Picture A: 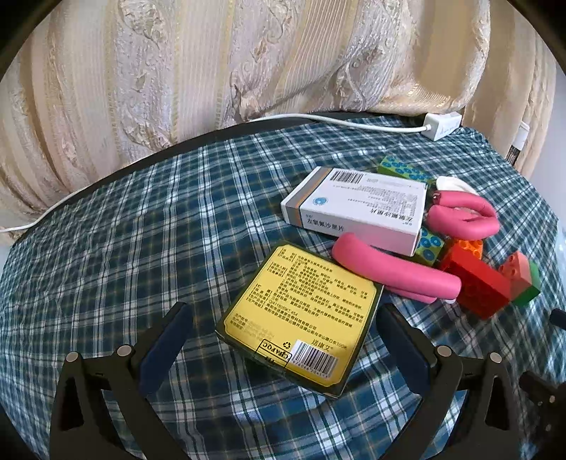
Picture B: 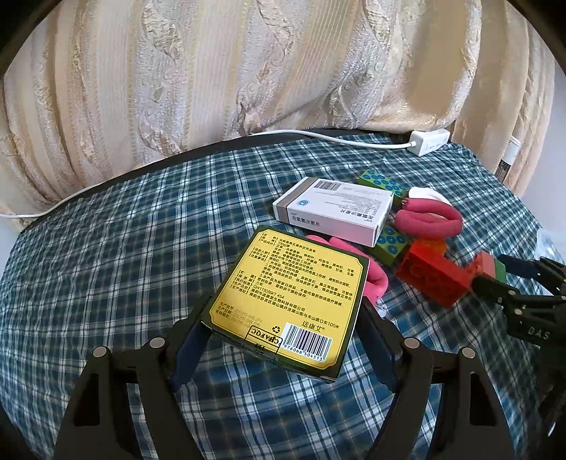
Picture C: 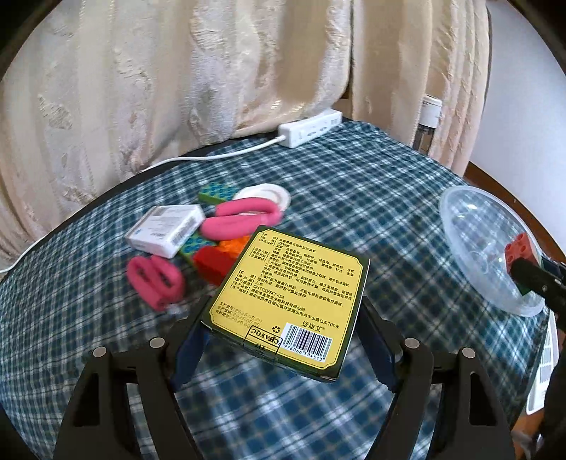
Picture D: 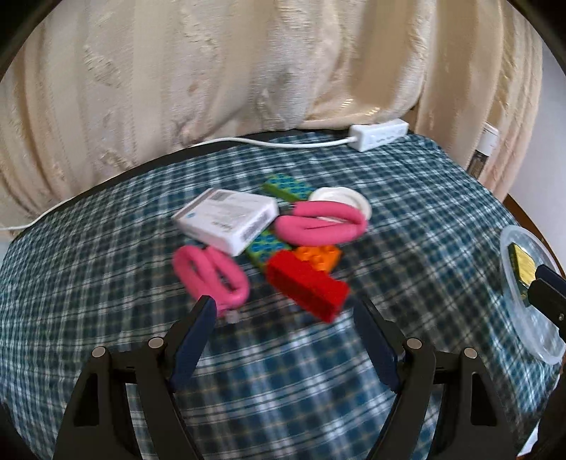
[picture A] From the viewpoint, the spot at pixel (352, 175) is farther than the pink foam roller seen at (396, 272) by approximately 6.9 cm.
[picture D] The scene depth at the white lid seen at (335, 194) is 23.7 cm.
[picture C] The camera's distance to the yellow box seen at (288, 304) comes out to 9.2 cm.
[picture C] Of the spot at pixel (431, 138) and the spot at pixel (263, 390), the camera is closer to the spot at pixel (263, 390).
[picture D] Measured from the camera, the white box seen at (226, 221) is 18.5 cm away.
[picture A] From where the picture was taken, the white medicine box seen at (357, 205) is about 13.9 cm away.
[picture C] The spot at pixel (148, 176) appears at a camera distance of 35.9 cm.
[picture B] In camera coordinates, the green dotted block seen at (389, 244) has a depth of 17.8 cm.
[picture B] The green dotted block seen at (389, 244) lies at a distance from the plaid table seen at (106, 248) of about 30.5 cm.
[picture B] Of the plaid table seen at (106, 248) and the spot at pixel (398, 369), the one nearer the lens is the spot at pixel (398, 369).
